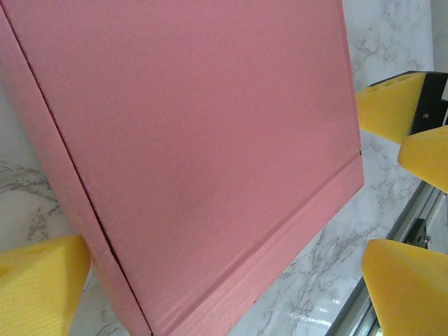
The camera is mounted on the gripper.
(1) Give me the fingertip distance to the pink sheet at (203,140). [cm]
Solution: 4.2
